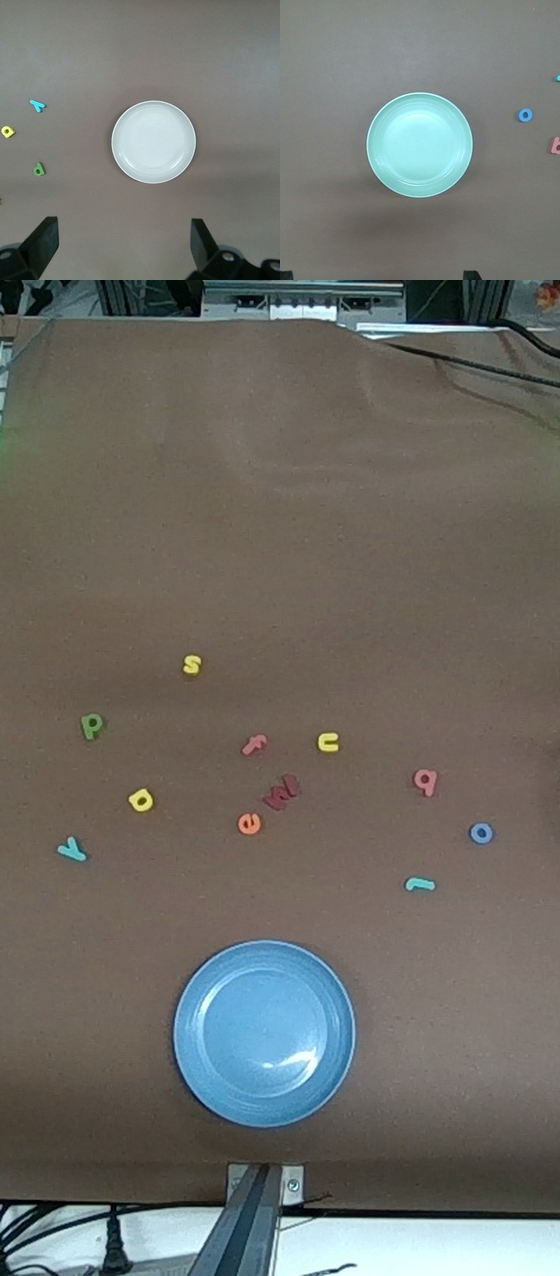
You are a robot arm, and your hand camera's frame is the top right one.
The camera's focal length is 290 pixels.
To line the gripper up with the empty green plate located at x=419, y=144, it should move 5.3 centimeters to the right and 7.3 centimeters up.
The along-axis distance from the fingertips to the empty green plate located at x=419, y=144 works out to 40.0 centimeters.
